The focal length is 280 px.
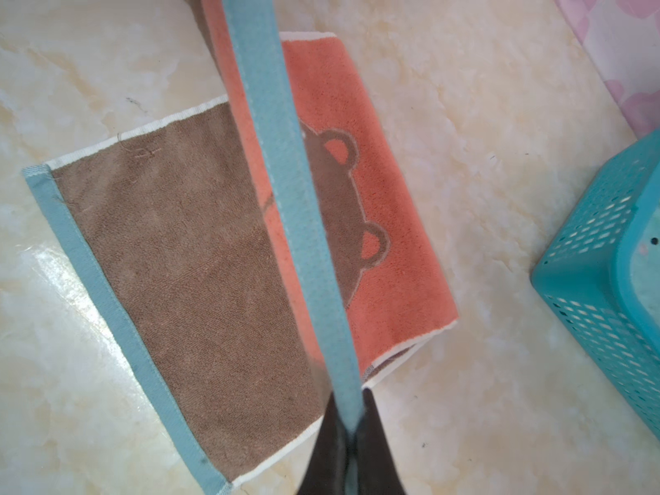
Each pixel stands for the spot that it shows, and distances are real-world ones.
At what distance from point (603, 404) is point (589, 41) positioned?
42.6 cm

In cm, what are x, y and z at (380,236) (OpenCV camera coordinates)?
(4.6, -0.9, 24.2)

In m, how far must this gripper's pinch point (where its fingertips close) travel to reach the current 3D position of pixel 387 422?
0.170

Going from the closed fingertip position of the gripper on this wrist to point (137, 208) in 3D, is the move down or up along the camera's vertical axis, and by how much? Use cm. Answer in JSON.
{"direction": "up", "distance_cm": 7.7}

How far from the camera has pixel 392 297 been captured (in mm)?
238

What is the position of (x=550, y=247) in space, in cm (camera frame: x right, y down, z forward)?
(23.1, 0.0, 27.3)

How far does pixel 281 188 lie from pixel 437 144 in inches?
9.95

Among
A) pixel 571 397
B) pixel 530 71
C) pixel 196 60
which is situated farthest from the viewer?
pixel 530 71

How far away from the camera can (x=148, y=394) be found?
0.204m

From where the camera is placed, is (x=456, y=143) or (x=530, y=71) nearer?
(x=456, y=143)

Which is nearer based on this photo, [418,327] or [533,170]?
[418,327]

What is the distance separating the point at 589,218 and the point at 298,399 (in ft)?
1.006

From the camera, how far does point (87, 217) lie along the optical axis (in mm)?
208

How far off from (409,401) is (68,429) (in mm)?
245

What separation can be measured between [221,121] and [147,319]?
15.3 cm

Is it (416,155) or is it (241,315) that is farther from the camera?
(416,155)

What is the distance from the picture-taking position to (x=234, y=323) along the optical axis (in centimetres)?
21.9

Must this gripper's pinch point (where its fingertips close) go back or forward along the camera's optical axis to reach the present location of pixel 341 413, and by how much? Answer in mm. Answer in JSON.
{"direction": "back", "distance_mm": 19}

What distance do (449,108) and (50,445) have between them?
15.92 inches

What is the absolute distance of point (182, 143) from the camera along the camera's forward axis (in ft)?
0.740

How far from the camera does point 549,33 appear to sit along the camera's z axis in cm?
31.8

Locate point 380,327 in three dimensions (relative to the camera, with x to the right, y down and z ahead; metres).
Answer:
(0.044, 0.063, 0.233)

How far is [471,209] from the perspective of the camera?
27.1cm

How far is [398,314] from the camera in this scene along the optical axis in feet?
0.778

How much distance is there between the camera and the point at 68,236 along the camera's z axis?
0.673ft

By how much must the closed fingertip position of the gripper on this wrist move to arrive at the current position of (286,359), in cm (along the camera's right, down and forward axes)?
(-4.0, 3.2, 12.9)

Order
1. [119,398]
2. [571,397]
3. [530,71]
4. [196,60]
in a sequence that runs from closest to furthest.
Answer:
[119,398]
[196,60]
[571,397]
[530,71]
